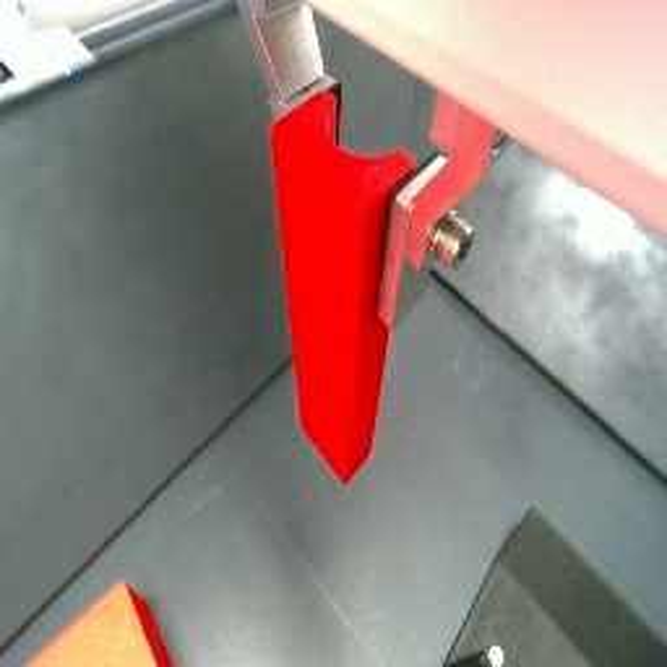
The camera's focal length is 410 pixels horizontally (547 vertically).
What's the z-distance of the surface at [423, 538] from the camera (cm)? -> I'd say 31.2cm.
Estimate the distance between the camera and the surface at [579, 540]. Give it in cm. -> It's 32.0cm away.
Estimate the camera's range to the surface at [235, 556]. Give it in cm. -> The depth is 29.5cm.
Where along the depth axis is the surface at [360, 267], counting from the camera (cm)? -> Around 12.4cm.
